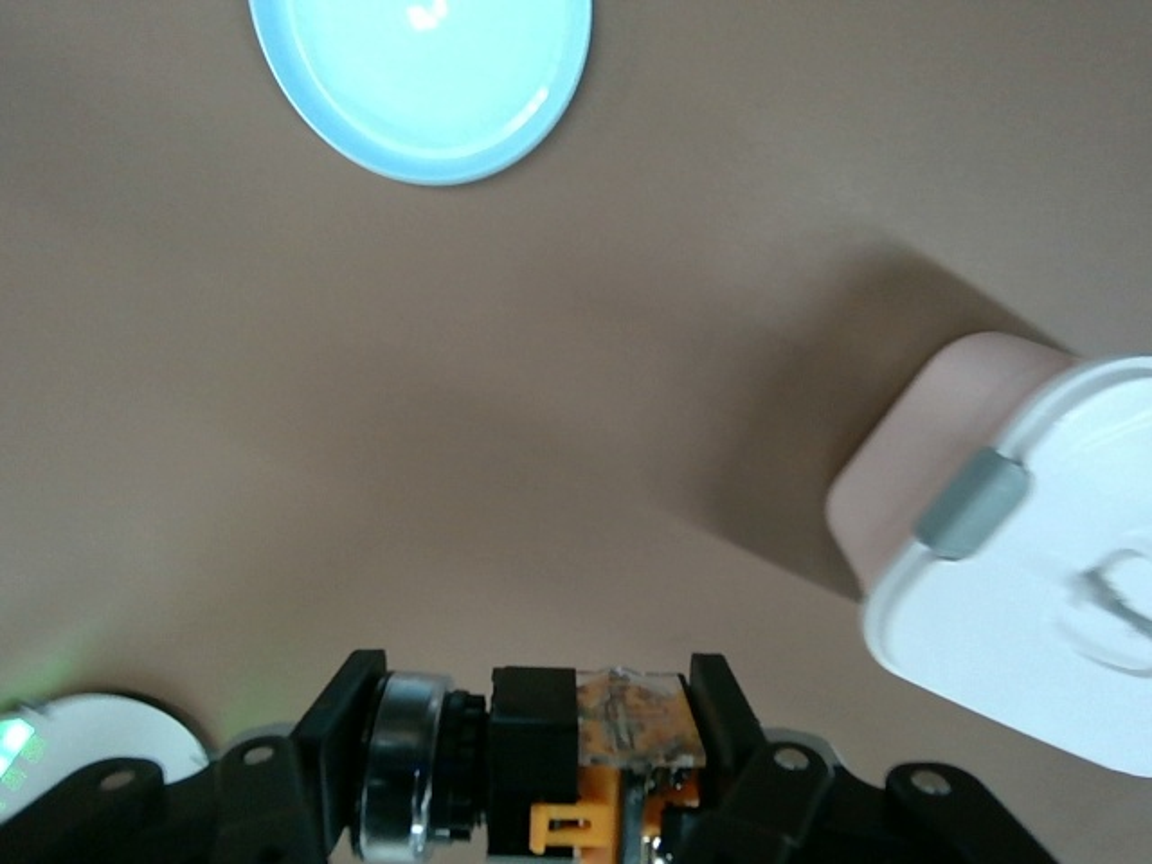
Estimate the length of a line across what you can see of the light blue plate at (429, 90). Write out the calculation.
Actual size ≈ 16.5 cm
Edge pixels: (285, 92), (573, 92)
Size in pixels = 573 - 285 = 288 px
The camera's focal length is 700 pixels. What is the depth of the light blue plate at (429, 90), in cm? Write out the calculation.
Distance from the camera = focal length * actual size / size in pixels = 700 * 16.5 / 288 = 40.1 cm
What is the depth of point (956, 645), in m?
0.431
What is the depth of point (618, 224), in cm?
45.6
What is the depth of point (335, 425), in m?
0.503
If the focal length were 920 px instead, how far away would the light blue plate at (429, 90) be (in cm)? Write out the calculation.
Distance from the camera = focal length * actual size / size in pixels = 920 * 16.5 / 288 = 52.7 cm
